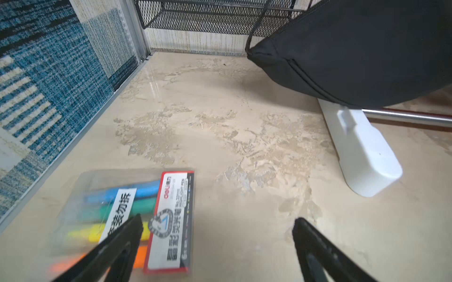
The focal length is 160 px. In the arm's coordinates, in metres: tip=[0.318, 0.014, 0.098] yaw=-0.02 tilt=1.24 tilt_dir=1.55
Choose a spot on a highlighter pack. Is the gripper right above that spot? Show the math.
Highlighter pack: at (169, 207)
Where the gripper would land: (217, 253)
Gap right in the picture ≈ -0.050 m
Gap up in the picture ≈ 0.035 m
Picture right, in the arm's axes = (cos(yaw), sin(yaw)) = (cos(-0.02), sin(-0.02)) = (1.000, -0.020)
Picture up, in the arm's axes = (-sin(yaw), cos(yaw)) = (0.020, 1.000)
Move = gap right × picture right + gap up × picture up = -0.050 × (1.000, -0.020) + 0.035 × (0.020, 1.000) = (-0.049, 0.036) m
New position = tip + move = (0.318, 0.014) + (-0.049, 0.036) = (0.269, 0.050) m
Length of the move = √((-0.049)² + 0.036²) = 0.061 m
Lined up (within 0.02 m)? 0.061 ≥ 0.02, so no
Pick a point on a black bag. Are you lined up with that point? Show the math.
Black bag: at (354, 48)
Where the gripper would land: (217, 253)
Gap right in the picture ≈ 0.153 m
Gap up in the picture ≈ 0.160 m
Picture right, in the arm's axes = (cos(yaw), sin(yaw)) = (cos(-0.02), sin(-0.02)) = (1.000, -0.020)
Picture up, in the arm's axes = (-sin(yaw), cos(yaw)) = (0.020, 1.000)
Move = gap right × picture right + gap up × picture up = 0.153 × (1.000, -0.020) + 0.160 × (0.020, 1.000) = (0.156, 0.157) m
New position = tip + move = (0.318, 0.014) + (0.156, 0.157) = (0.474, 0.171) m
Length of the move = √(0.156² + 0.157²) = 0.221 m
Lined up (within 0.02 m)? 0.221 ≥ 0.02, so no
